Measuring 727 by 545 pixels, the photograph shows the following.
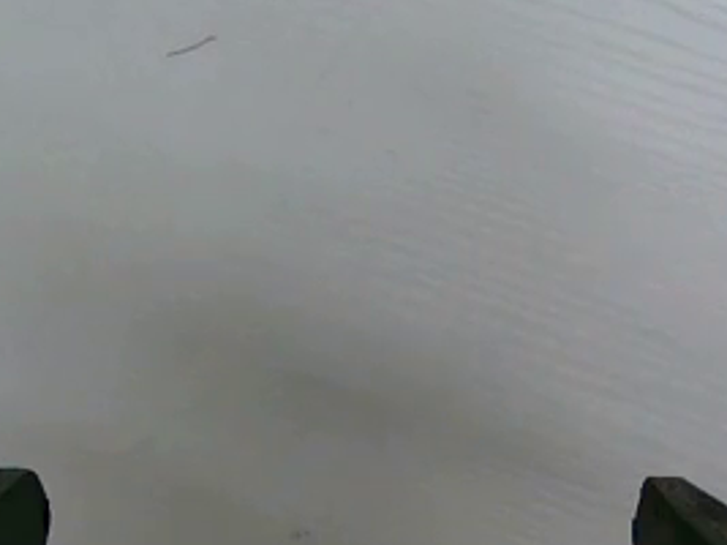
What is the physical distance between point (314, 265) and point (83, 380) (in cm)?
7.5

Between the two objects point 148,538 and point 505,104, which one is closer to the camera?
point 505,104

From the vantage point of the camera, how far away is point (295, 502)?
299 mm

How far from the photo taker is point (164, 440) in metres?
0.30

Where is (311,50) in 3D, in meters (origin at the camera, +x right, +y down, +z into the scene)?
(-0.013, -0.056, 0.279)

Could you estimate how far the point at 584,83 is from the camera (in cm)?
27.2

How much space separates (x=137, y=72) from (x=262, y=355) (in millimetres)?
81

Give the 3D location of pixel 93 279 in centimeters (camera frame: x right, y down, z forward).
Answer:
(-7.4, 0.2, 29.6)

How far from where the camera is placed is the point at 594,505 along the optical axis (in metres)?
0.29

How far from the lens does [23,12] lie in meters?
0.29

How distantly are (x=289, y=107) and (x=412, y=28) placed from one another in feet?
0.12

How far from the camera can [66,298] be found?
29.8 centimetres

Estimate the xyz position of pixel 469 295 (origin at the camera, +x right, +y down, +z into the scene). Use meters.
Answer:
(0.028, 0.006, 0.284)

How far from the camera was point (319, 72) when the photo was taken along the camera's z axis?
28.0 cm

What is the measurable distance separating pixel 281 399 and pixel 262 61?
0.09 m

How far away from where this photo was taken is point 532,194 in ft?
0.91

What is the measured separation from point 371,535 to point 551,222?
101 millimetres

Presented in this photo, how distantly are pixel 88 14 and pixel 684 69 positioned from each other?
15.2 centimetres

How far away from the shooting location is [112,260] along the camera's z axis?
295 millimetres

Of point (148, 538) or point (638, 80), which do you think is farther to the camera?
point (148, 538)
